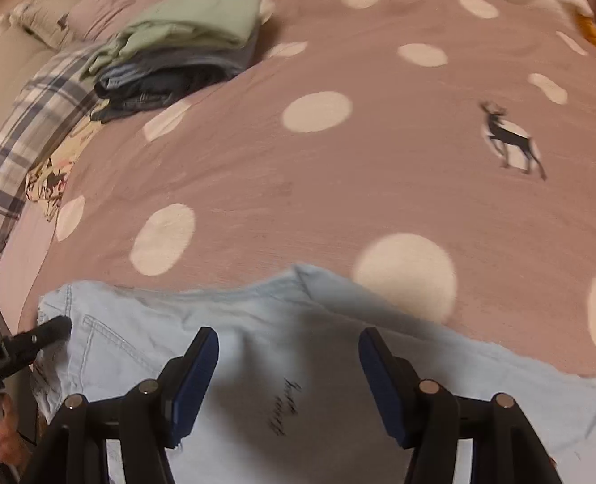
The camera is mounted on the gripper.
The distance from the camera to the spot at pixel [320, 171] comes out to 21.4 cm.
Of the spot at pixel [376, 192] and the spot at pixel [358, 396], nearest the camera position is the spot at pixel [358, 396].
Seen from the camera, the pinkish-brown spotted blanket at [336, 185] lies at a depth of 20.4 cm.
The spot at pixel [193, 283] lies at roughly 19.2 cm from the camera.
